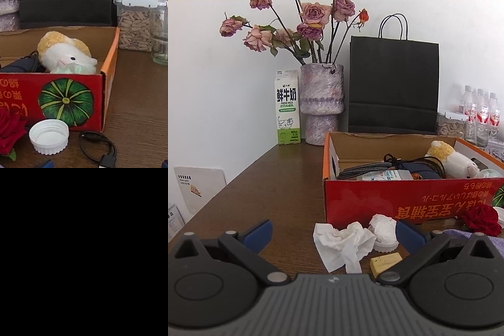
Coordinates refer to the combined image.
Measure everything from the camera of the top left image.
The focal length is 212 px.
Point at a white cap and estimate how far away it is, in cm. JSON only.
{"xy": [50, 136], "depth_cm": 20.5}
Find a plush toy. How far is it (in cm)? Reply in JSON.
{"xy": [65, 55], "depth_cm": 27.6}
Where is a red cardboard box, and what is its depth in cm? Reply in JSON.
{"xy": [8, 98], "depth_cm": 21.5}
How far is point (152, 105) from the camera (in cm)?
28.9
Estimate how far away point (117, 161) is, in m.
0.201
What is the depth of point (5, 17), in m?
0.512
